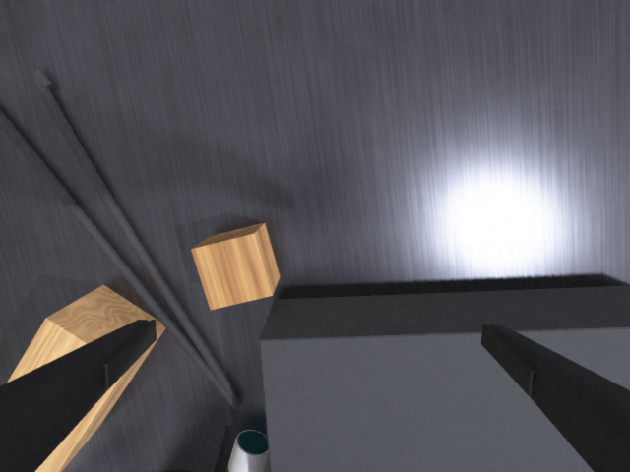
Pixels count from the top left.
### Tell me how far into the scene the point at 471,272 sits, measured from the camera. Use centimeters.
About 28.0 centimeters.

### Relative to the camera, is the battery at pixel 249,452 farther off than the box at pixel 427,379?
Yes.

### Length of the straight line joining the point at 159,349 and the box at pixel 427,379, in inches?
About 7.5 inches.

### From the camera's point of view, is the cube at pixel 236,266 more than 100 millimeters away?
Yes.

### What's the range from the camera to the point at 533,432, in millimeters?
About 229 millimeters.

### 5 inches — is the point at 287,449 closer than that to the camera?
No.

